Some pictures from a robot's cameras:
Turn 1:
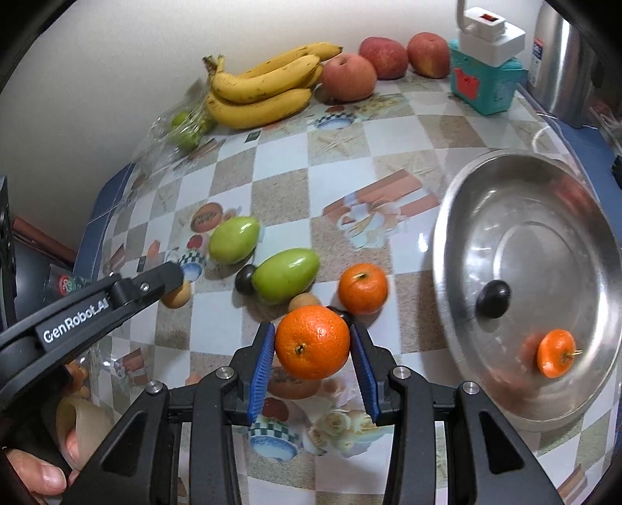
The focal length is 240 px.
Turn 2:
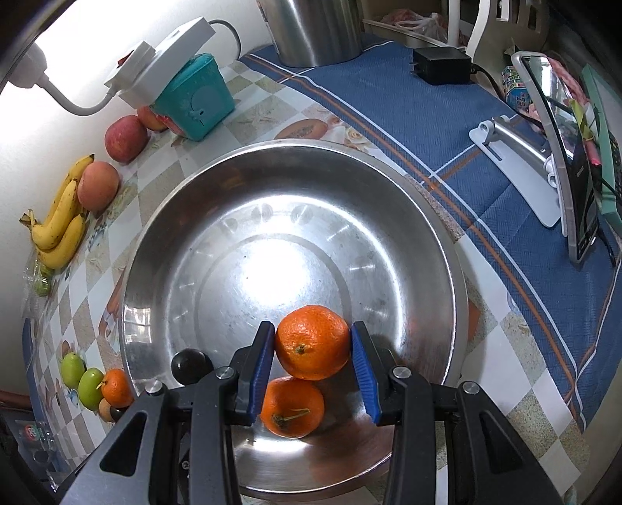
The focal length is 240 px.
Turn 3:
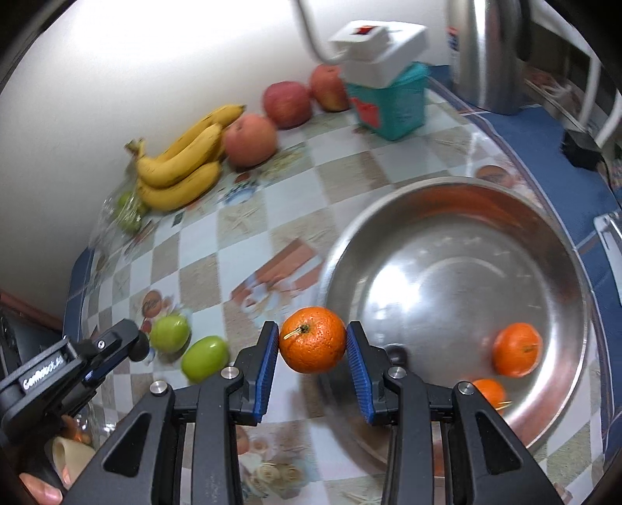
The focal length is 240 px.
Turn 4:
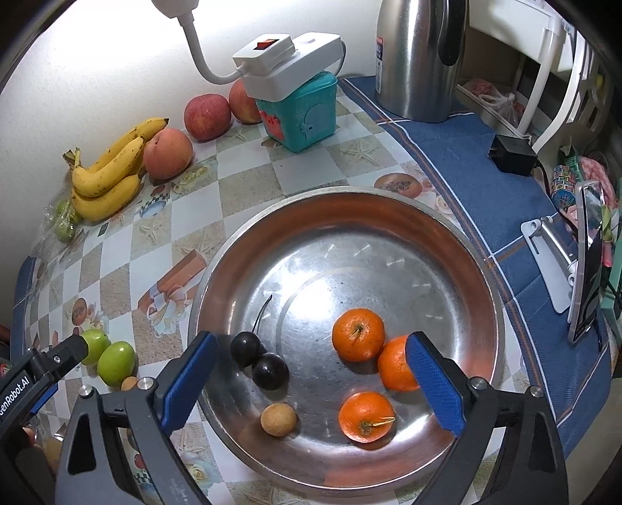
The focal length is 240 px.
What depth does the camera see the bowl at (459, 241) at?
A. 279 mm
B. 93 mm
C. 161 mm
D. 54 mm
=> C
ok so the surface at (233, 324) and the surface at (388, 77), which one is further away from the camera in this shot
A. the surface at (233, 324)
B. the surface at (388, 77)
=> B
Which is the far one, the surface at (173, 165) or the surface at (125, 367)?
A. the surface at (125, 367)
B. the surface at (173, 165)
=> B
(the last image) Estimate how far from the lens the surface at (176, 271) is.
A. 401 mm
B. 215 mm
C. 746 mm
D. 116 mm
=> B
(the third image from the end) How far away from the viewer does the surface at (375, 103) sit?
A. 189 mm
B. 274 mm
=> A
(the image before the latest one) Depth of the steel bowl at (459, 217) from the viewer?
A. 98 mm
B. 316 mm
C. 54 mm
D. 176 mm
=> D
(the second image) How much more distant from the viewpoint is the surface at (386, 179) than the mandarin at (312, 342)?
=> 21 mm.
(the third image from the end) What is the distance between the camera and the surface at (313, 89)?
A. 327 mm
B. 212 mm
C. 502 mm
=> B
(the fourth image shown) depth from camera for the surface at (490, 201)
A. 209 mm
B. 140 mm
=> A
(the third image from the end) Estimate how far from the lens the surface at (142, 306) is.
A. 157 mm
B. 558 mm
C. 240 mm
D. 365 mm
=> A
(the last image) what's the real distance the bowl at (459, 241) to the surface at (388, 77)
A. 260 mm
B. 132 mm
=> A
